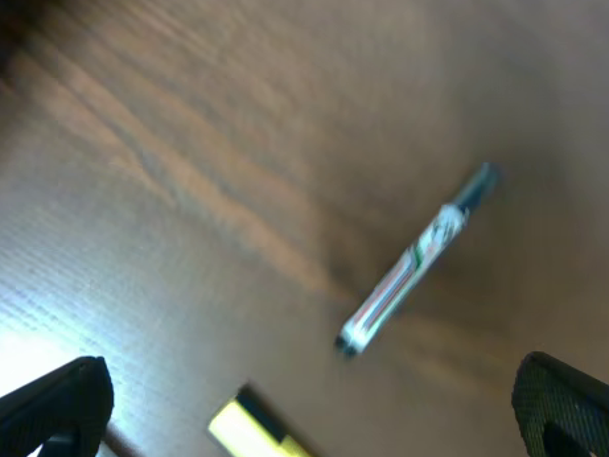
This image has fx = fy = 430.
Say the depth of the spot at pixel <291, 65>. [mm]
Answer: I'd estimate 255 mm.
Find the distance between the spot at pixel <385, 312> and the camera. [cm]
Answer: The depth is 23.0 cm.
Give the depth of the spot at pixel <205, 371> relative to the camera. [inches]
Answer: About 8.9 in.
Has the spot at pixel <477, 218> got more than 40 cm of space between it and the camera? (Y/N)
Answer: N
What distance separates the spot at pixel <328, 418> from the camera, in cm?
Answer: 23.2 cm.
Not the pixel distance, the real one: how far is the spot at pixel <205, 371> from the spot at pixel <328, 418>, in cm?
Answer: 7.1 cm or so.
